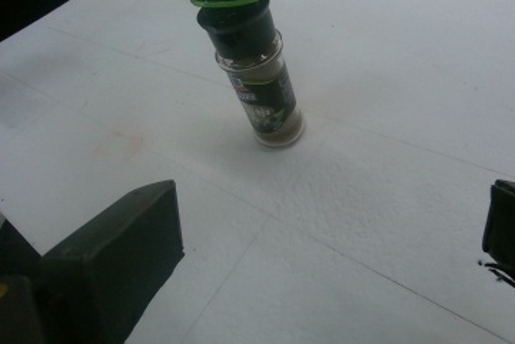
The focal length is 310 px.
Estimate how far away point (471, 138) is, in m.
0.213
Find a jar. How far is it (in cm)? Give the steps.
Position in the image: (261, 86)
Edge pixels: (228, 77), (283, 57)
Apparent size = sqrt((283 - 228)^2 + (77 - 57)^2) = 59 px
True size ≈ 3.5 cm
Distance from the camera = focal length * true size / apparent size = 310 * 3.5 / 59 = 18.4 cm
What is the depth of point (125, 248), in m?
0.064
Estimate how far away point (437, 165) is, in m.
0.206
